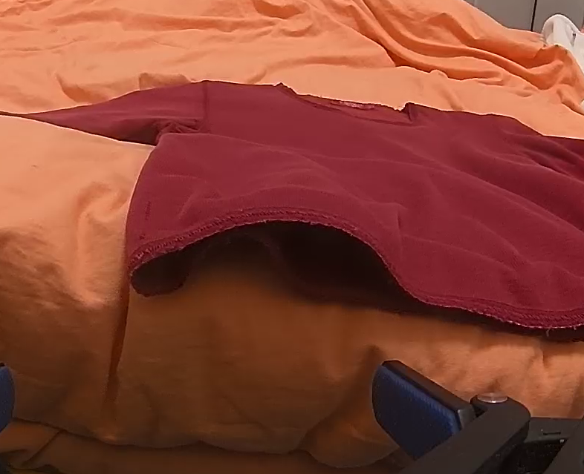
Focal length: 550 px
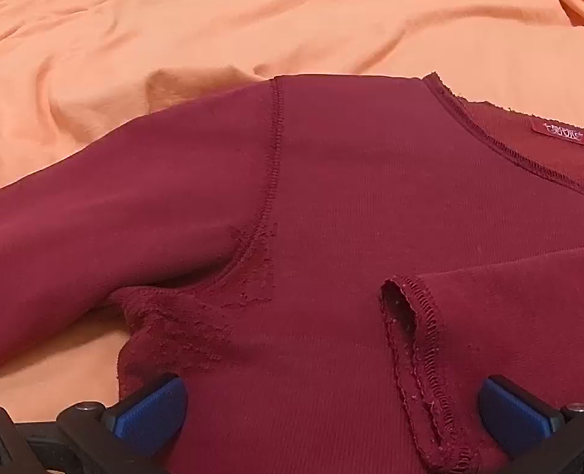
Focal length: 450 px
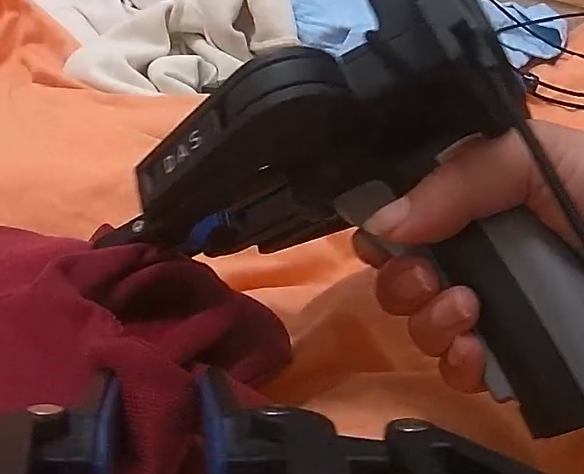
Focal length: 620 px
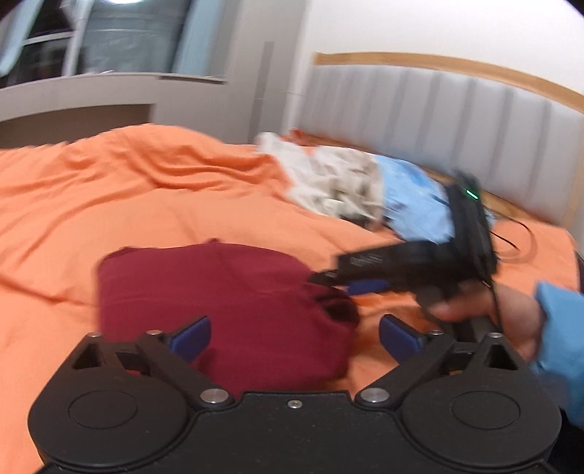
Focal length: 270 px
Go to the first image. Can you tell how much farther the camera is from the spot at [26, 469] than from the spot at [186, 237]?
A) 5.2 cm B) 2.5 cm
A) 5.2 cm
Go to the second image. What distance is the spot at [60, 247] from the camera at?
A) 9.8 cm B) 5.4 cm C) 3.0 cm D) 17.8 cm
D) 17.8 cm
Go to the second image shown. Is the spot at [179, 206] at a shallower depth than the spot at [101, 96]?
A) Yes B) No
A) Yes
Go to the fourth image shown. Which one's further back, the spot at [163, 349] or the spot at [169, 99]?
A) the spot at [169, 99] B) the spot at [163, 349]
A) the spot at [169, 99]
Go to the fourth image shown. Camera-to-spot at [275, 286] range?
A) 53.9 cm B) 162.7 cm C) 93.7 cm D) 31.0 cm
D) 31.0 cm
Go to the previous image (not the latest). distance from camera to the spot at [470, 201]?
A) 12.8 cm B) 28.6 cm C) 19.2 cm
C) 19.2 cm
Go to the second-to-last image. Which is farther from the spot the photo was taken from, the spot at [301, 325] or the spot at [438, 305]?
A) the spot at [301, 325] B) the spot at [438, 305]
A) the spot at [301, 325]
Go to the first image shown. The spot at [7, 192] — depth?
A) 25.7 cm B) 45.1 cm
A) 25.7 cm
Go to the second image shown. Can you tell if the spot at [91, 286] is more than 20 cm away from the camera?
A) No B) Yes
A) No
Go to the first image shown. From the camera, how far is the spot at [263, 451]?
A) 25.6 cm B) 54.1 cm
A) 25.6 cm
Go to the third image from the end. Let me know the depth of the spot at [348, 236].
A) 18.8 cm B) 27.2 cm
A) 18.8 cm
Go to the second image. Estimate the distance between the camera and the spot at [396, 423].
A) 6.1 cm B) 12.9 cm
B) 12.9 cm
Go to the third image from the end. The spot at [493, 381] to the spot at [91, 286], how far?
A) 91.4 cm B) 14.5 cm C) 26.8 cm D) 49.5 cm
B) 14.5 cm
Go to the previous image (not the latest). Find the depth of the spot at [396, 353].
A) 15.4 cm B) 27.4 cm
B) 27.4 cm
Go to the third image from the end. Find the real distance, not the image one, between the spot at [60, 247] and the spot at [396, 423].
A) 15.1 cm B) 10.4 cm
A) 15.1 cm
